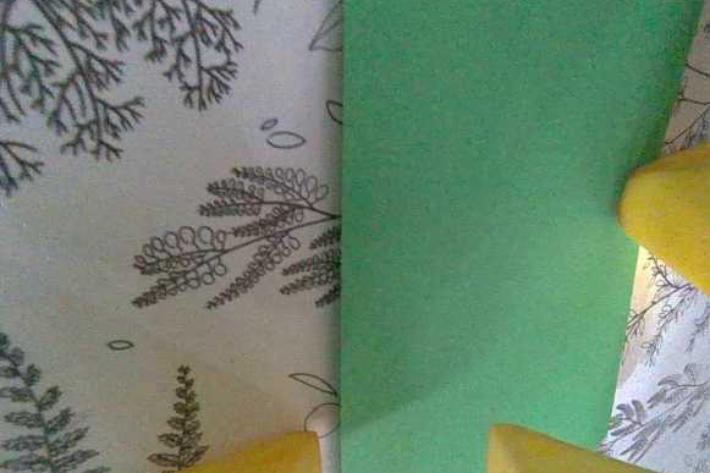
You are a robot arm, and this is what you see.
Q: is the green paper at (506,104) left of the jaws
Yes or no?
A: No.
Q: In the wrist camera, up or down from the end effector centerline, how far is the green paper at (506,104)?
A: Up: 0.061 meters.
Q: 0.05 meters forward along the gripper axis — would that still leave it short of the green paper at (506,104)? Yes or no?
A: No.
